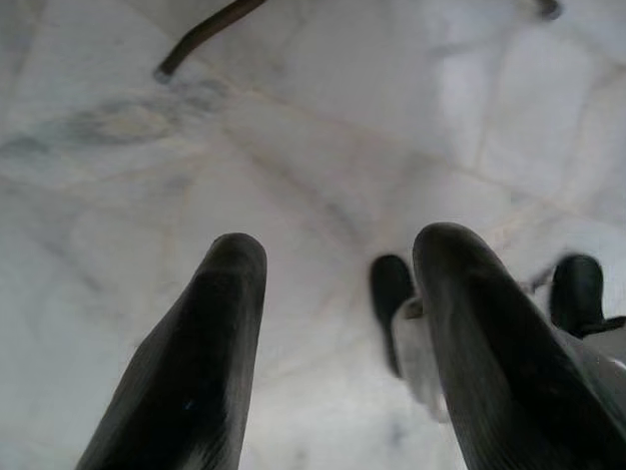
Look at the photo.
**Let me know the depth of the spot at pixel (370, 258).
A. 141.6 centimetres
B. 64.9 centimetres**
B

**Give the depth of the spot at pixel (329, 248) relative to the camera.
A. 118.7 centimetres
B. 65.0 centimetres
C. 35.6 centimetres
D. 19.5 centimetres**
B

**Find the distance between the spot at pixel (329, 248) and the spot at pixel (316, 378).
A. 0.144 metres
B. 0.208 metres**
B

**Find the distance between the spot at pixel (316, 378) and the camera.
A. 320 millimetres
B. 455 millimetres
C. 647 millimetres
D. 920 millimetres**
C

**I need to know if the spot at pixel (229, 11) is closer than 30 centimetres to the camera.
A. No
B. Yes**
A

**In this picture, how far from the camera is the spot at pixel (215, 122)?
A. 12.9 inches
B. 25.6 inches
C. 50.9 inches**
B

